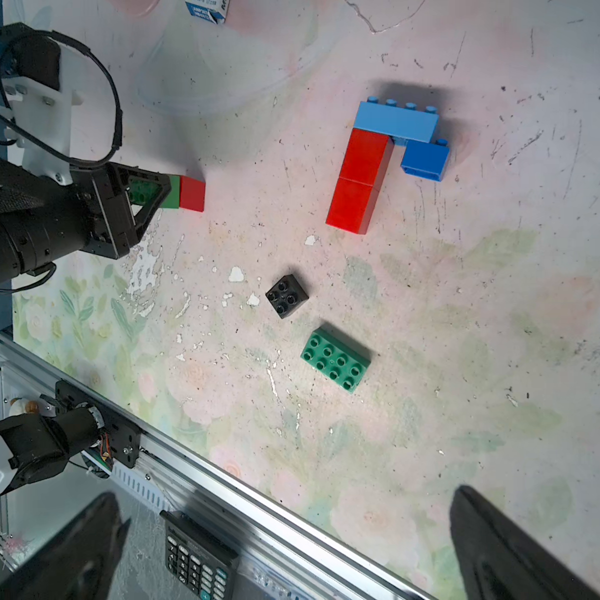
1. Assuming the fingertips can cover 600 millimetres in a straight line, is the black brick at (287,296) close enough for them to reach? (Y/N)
Y
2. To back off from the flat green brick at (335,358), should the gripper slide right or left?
left
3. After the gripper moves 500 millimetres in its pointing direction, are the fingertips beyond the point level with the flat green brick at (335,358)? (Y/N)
Y
